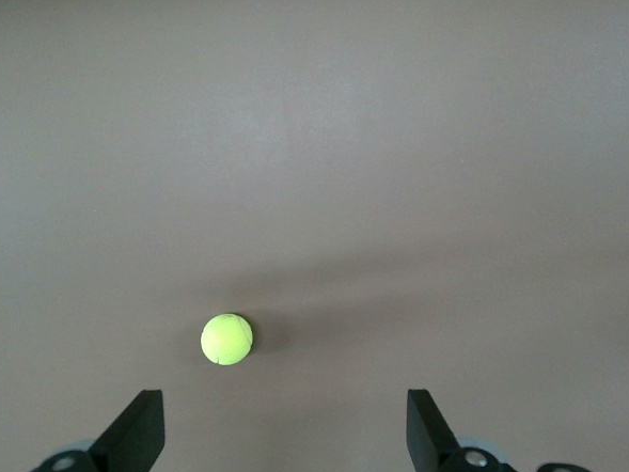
[request] How far away does point column 362, row 288 sit from the point where this was shot (centimetres)? Just the number.
[reply] 57.5
[request] How far apart, point to point, are point column 161, row 237 and point column 593, row 302 (centimetres)? Just the number.
[reply] 61.3
[request] Depth to point column 25, row 339, please. Give it in centimetres. Just the number.
[reply] 57.4
[request] Judging from the image, how far is point column 25, row 339 from point column 119, row 407 (centimetres)? Just the number.
[reply] 16.2
[request] How far away does point column 161, row 237 sit from the point where this was shot (centimetres)? Just the number.
[reply] 56.0
[request] How far does the camera sit from point column 419, row 30 (centimetres)? Just the number.
[reply] 53.5
[request] What's the range from the camera to point column 593, row 302 (centimetres)? Just the number.
[reply] 58.6
